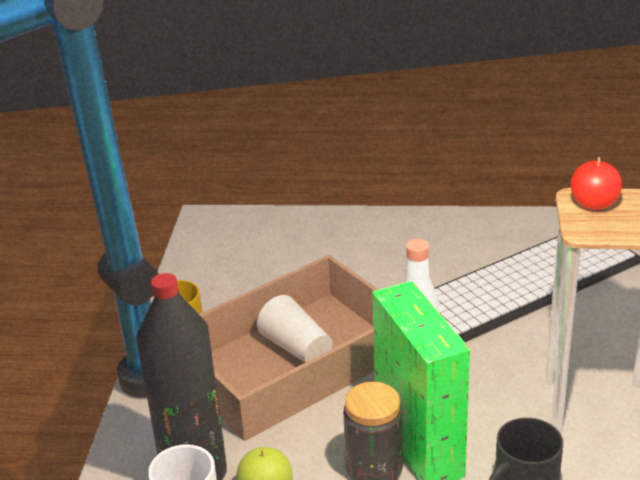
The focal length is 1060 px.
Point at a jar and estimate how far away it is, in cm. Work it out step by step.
Position in the image: (373, 432)
Edge pixels: (344, 432), (401, 430)
Size in the image = √((401 − 344)² + (432 − 430)²) = 57 px
Real size ≈ 7.2 cm
Depth = focal length × real size / size in the image = 1060 × 7.2 / 57 = 133.9 cm
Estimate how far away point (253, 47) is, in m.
3.766
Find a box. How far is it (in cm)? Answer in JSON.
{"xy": [424, 379], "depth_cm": 126.8}
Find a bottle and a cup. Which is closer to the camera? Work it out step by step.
Bottle: at (180, 374), depth ≈ 126.8 cm
Cup: at (292, 329), depth ≈ 155.7 cm
Depths: 126.8 < 155.7
Closer: bottle
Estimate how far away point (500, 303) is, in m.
1.661
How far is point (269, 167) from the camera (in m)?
3.334
